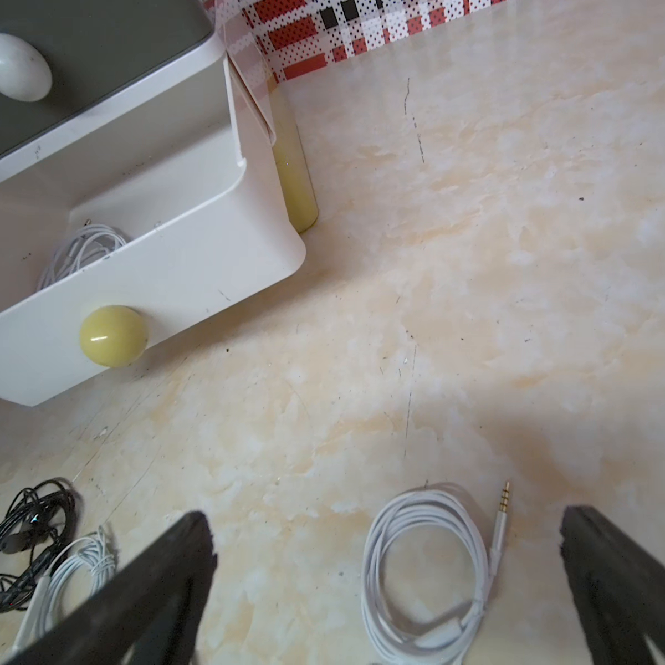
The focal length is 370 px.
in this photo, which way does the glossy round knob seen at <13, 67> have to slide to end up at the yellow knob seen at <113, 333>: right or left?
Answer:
right
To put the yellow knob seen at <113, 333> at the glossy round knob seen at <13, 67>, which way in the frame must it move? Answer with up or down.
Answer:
up
